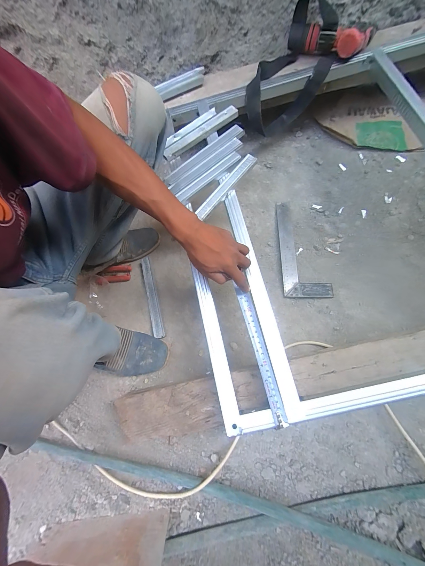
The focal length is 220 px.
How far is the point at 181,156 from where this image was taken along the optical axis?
1.789 ft

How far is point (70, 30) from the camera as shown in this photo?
23.19 inches

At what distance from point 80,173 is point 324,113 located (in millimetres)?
868

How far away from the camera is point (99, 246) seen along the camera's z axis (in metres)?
0.540

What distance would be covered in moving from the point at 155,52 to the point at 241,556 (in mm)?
1210

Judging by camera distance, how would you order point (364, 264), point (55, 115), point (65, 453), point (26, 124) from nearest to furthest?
1. point (26, 124)
2. point (55, 115)
3. point (65, 453)
4. point (364, 264)

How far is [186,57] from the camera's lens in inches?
25.57

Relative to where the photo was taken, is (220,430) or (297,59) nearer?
(220,430)

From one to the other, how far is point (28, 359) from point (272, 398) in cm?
35.0

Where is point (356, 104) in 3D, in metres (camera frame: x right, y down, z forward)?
(0.497, -0.617, 0.757)

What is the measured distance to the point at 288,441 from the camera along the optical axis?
46.1 centimetres

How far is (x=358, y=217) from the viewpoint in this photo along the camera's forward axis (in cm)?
67.4

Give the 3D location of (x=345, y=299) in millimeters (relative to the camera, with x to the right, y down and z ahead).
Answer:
(350, 42, 581)

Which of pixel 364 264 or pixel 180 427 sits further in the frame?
pixel 364 264

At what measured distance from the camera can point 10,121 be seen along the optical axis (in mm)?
200

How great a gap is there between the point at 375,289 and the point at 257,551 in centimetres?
60.2

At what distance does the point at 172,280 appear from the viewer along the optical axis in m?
0.601

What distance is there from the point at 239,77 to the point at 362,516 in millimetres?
1060

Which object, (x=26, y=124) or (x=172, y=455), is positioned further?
(x=172, y=455)

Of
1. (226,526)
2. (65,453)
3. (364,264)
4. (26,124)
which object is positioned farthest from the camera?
(364,264)

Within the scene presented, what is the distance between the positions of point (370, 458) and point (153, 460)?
43.2 cm

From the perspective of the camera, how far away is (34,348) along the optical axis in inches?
6.24

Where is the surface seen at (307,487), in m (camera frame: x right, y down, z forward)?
(0.182, 0.390, 0.423)
